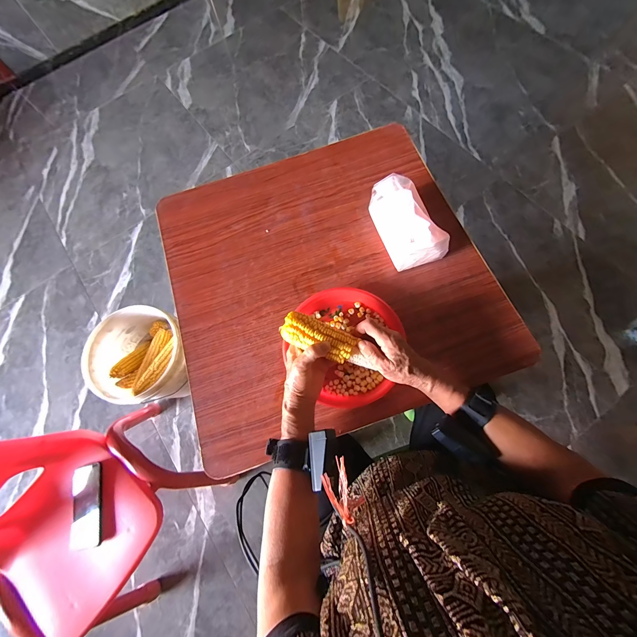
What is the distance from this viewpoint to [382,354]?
15.95 inches

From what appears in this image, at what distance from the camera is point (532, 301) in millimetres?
1040

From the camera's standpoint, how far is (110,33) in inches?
68.17

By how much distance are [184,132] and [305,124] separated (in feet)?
1.967

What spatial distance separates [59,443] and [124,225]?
94.6 centimetres

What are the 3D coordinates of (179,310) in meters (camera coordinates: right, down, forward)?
(-0.269, -0.016, 0.539)

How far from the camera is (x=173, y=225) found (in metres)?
0.596

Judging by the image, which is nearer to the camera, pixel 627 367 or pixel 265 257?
pixel 265 257

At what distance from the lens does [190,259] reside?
1.881 ft

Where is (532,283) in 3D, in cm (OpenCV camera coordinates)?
(81.6, -13.4, 106.3)

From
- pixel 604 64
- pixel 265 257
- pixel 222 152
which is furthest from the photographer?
pixel 604 64

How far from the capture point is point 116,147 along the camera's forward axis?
136.6 cm

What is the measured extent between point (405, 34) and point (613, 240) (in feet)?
5.192

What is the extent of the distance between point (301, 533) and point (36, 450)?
557 millimetres

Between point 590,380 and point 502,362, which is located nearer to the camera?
point 502,362

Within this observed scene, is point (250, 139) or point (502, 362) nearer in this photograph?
point (502, 362)

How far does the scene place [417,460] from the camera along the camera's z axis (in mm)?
420

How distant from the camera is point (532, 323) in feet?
3.324

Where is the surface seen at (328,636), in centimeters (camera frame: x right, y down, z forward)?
(0.8, 24.1, 21.1)

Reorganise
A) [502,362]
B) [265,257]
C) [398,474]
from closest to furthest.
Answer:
[398,474] → [502,362] → [265,257]

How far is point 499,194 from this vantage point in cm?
120.9

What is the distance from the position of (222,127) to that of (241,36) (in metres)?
0.737

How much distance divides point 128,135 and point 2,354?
113.1 centimetres
